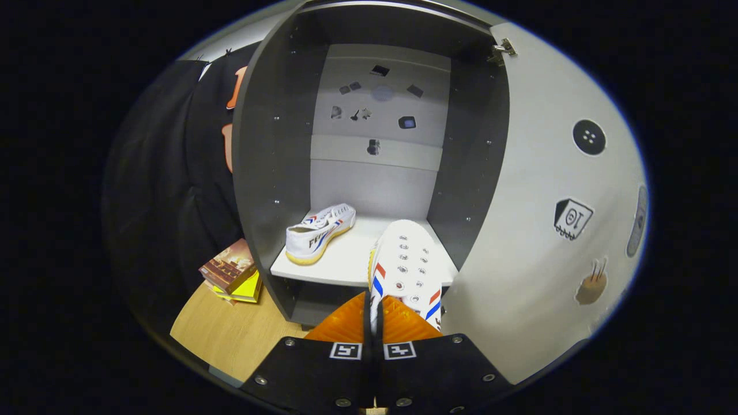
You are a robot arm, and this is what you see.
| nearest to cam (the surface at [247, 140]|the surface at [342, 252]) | the surface at [247, 140] |
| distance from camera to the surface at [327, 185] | 496 millimeters |
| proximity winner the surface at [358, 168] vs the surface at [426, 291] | the surface at [426, 291] |
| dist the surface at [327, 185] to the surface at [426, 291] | 425 millimeters |
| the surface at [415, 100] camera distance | 398 millimeters |
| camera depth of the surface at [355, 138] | 439 millimeters |
